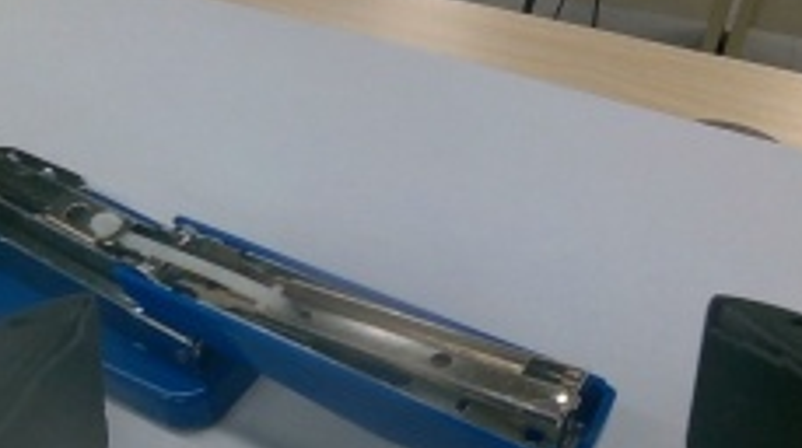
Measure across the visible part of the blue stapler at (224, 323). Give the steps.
Actual size ≈ 4.7 cm
Edges: (182, 426), (256, 245)
Apparent size = sqrt((256 - 182)^2 + (426 - 245)^2) = 196 px
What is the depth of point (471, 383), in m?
0.145
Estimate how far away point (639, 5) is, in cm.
130.4
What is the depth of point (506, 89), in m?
0.298
